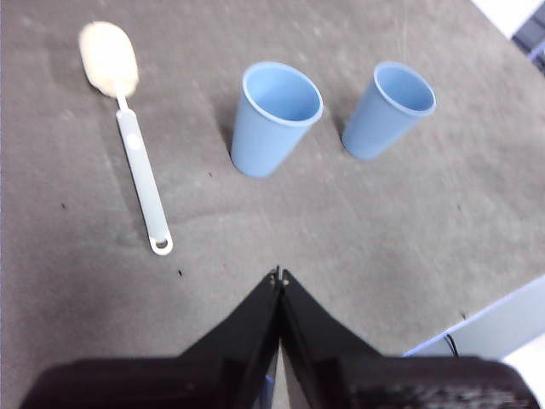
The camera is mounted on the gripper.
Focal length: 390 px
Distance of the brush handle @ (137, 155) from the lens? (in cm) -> 38.7 centimeters
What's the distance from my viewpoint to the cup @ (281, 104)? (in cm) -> 43.2 centimeters
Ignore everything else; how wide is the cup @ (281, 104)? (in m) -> 0.076 meters
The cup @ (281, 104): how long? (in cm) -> 12.0 centimeters
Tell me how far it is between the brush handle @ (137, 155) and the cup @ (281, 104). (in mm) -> 164 millimeters
